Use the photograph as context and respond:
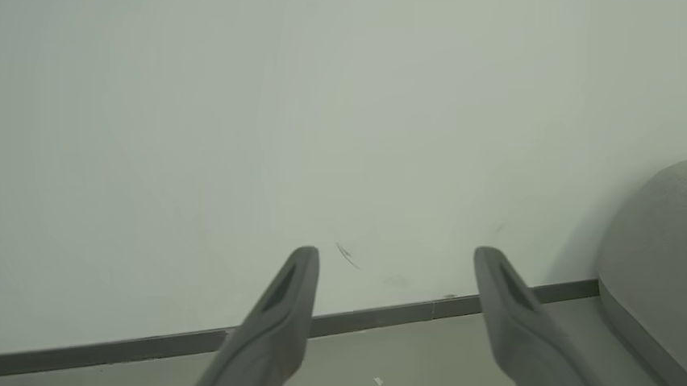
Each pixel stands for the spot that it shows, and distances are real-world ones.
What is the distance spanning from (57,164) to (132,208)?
0.096 meters

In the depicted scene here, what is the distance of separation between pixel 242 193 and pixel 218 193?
3.1 centimetres

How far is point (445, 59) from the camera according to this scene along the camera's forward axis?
494mm

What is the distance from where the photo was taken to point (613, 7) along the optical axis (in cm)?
47.0

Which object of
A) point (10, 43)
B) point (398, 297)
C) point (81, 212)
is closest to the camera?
point (10, 43)

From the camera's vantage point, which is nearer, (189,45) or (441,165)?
(189,45)

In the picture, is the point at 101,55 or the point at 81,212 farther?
the point at 81,212

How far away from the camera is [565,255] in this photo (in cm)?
68.6

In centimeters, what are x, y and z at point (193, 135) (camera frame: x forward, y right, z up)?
(52.1, -18.3, 7.1)

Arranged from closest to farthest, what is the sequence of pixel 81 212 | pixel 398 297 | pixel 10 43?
pixel 10 43
pixel 81 212
pixel 398 297

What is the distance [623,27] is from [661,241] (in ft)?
1.000

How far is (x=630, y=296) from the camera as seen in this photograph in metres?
0.556

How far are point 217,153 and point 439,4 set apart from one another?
0.332 m

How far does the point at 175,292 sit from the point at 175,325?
0.227ft

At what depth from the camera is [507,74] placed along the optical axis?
0.507 metres

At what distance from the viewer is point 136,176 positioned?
54.1 cm

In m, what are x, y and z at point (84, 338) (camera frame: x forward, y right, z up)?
(0.667, -0.404, -0.230)

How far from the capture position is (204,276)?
2.066 feet

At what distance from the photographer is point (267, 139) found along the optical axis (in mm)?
530

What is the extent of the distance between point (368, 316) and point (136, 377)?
36.5 cm

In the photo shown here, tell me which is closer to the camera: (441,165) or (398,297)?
(441,165)

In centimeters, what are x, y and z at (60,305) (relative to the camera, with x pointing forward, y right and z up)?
(63.1, -41.5, -16.7)

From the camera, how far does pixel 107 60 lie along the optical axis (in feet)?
1.547
